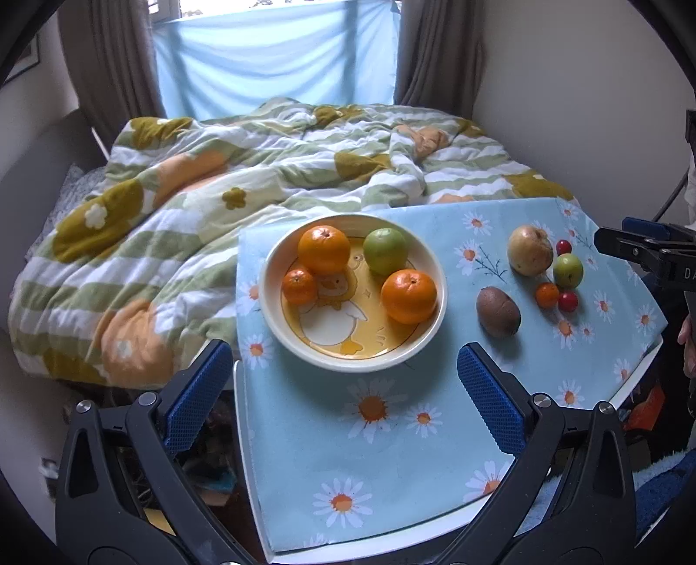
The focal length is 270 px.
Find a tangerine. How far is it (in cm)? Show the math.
Location: (409, 293)
Endpoints: (381, 296), (436, 296)
Span in pixels = 436 - 381 = 55 px
Physical span ≈ 5.5 cm
Depth = focal length * physical span / span in pixels = 270 * 5.5 / 55 = 27.0 cm
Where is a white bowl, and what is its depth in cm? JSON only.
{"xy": [353, 224], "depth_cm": 33.8}
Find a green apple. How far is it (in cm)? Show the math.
Location: (385, 250)
Endpoints: (366, 260), (405, 241)
Span in pixels = sqrt((405 - 366)^2 + (260 - 241)^2) = 43 px
Physical span ≈ 4.9 cm
Depth = focal length * physical span / span in pixels = 270 * 4.9 / 43 = 30.8 cm
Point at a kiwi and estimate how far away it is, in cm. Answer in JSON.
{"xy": [499, 312], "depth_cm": 25.4}
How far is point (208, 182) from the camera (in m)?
0.652
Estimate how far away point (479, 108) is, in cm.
115.6
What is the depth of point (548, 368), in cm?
23.9
